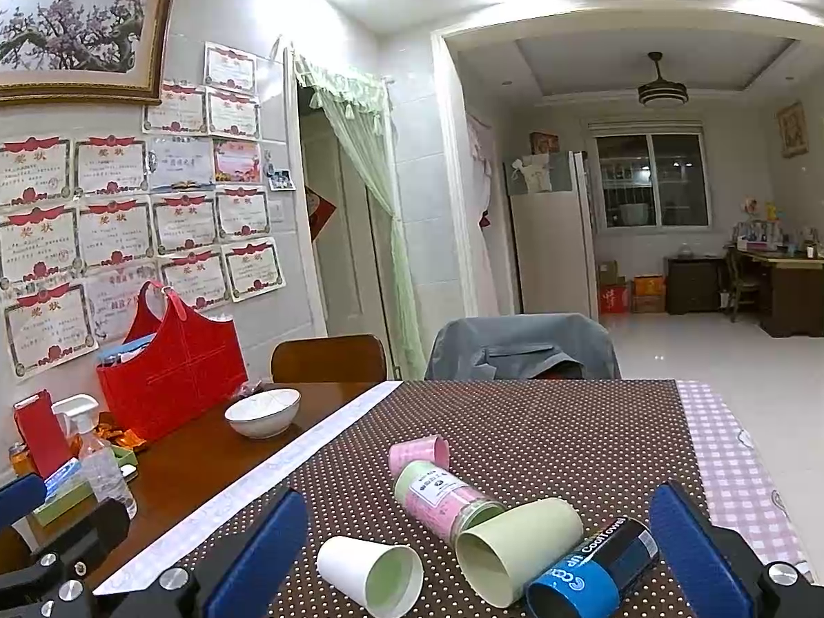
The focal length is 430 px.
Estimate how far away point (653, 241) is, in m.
4.710
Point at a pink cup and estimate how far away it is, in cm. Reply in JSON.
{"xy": [428, 447], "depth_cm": 54.9}
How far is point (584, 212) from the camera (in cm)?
369.6
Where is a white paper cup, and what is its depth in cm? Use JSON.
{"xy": [382, 578], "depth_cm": 34.7}
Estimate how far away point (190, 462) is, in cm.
68.2
